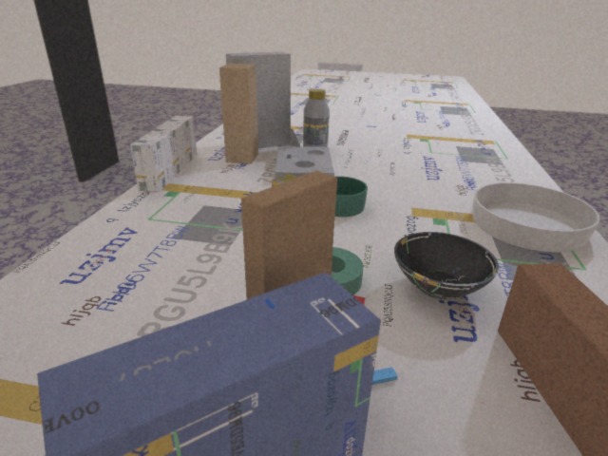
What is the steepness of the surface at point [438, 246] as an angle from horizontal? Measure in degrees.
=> Around 56 deg
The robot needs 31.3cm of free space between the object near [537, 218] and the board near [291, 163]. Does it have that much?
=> Nope
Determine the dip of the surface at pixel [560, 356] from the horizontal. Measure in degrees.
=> Around 90 deg
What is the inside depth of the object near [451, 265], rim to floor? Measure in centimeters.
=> Around 3.1cm
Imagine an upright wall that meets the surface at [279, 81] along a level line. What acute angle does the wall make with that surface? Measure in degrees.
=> Around 0 deg
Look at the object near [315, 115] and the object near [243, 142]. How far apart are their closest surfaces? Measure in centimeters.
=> Around 8.5cm
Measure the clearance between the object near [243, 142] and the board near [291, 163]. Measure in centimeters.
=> Around 3.6cm
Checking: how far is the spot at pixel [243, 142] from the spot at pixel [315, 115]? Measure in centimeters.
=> Around 13.9cm
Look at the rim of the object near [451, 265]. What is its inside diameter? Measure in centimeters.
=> Around 9.0cm
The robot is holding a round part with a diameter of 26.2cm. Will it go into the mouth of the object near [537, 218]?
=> Nope
